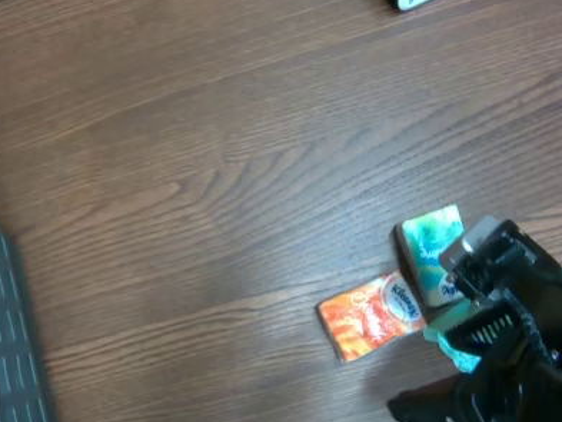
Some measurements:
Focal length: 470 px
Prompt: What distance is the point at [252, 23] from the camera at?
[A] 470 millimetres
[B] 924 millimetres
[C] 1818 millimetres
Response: [A]

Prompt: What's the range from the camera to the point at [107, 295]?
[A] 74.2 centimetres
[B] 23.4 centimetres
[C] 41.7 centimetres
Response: [C]

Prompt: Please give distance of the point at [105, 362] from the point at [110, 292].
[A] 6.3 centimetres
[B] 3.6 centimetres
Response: [A]

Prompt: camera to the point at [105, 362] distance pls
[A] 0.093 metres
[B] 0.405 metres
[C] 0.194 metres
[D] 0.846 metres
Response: [B]

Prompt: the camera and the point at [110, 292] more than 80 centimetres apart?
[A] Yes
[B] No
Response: [B]

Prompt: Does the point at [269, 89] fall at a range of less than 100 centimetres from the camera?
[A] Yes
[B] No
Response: [A]

